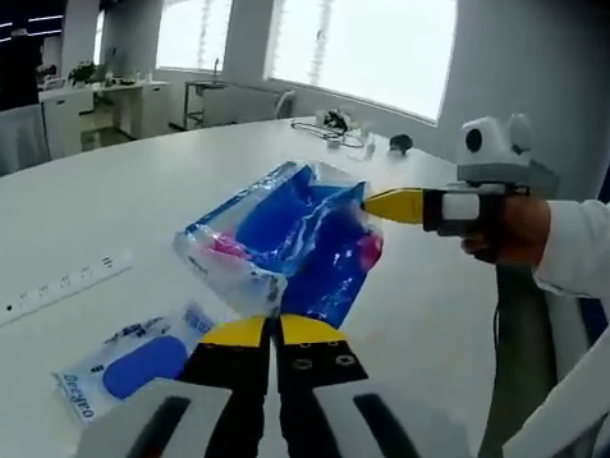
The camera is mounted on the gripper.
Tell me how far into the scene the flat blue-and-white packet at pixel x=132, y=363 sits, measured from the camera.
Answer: The flat blue-and-white packet at pixel x=132, y=363 sits about 22.9 centimeters away.
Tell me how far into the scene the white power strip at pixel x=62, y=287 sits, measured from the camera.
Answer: The white power strip at pixel x=62, y=287 sits about 27.3 centimeters away.
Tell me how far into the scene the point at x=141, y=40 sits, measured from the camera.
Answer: The point at x=141, y=40 sits about 317.9 centimeters away.
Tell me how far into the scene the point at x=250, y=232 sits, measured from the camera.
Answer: The point at x=250, y=232 sits about 15.5 centimeters away.
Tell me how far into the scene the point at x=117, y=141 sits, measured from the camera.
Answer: The point at x=117, y=141 sits about 281.8 centimeters away.
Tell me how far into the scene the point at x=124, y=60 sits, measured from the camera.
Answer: The point at x=124, y=60 sits about 361.3 centimeters away.
